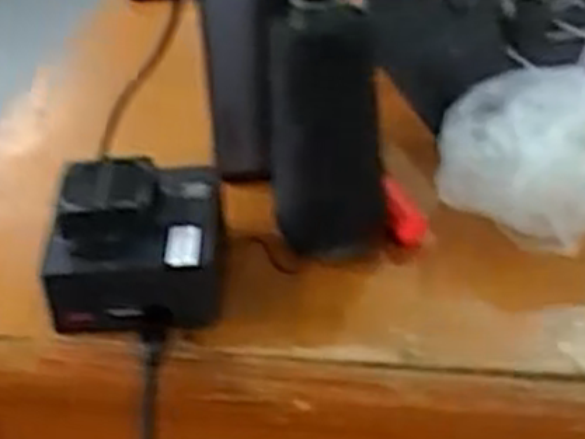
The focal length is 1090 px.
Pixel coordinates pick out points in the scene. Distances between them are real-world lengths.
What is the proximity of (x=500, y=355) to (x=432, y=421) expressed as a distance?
1.42 inches

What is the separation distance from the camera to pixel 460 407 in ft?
1.351

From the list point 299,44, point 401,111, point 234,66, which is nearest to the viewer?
point 299,44

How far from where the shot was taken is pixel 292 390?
16.51 inches

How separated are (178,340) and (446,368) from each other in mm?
106

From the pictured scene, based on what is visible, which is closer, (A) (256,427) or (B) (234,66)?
(A) (256,427)

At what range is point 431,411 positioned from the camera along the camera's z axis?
0.414 m

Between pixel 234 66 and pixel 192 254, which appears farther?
pixel 234 66

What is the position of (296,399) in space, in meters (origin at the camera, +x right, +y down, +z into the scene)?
(0.002, 0.070, 0.420)

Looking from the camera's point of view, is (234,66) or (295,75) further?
(234,66)

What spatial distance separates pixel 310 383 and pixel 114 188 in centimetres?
11.5

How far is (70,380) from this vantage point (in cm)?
43.8

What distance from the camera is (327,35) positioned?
1.399 ft

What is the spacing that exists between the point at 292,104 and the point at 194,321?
0.316ft

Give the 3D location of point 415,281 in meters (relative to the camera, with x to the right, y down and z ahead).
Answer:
(0.052, 0.026, 0.462)

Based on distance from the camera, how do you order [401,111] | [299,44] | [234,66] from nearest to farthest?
[299,44] → [234,66] → [401,111]

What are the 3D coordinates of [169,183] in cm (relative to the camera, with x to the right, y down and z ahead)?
(-5.4, -1.6, 47.5)

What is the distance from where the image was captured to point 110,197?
444 millimetres

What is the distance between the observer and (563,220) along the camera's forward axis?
462 mm

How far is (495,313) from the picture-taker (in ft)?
1.444

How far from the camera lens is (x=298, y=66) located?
43.6 cm

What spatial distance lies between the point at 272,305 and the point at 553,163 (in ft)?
0.422

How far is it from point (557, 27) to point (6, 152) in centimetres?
28.9
